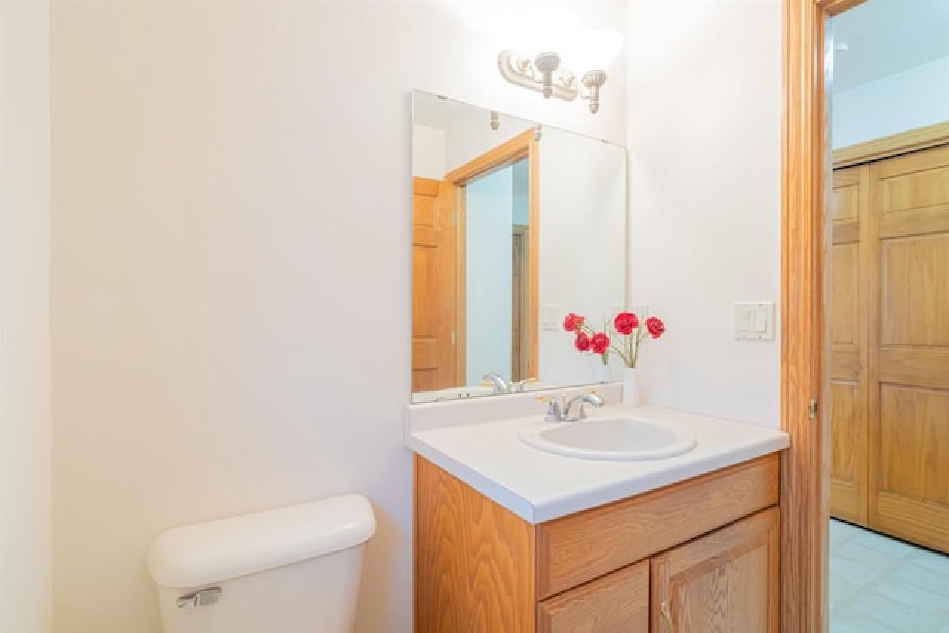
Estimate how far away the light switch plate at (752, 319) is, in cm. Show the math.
Opposite edges: (734, 321), (774, 321)
Real size ≈ 11.4 cm
Size in the image = 774 - 734 = 40 px
Focal length ≈ 450 px
Distance from the camera = focal length * real size / size in the image = 450 * 11.4 / 40 = 128.2 cm
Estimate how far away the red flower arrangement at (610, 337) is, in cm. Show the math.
Opposite edges: (563, 328), (665, 328)
Real size ≈ 35.5 cm
Size in the image = 665 - 563 = 102 px
Distance from the camera = focal length * real size / size in the image = 450 * 35.5 / 102 = 156.6 cm
